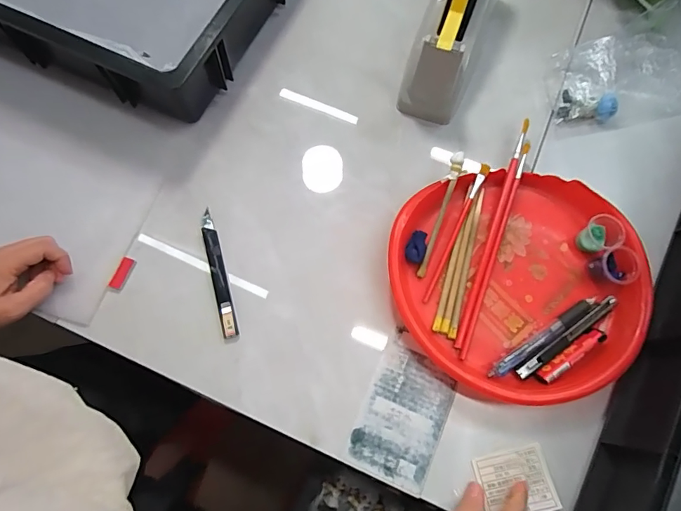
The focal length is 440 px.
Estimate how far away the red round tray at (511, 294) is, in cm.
44.7
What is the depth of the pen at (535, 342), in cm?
43.2
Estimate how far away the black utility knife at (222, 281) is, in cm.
45.7
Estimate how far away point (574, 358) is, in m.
0.42
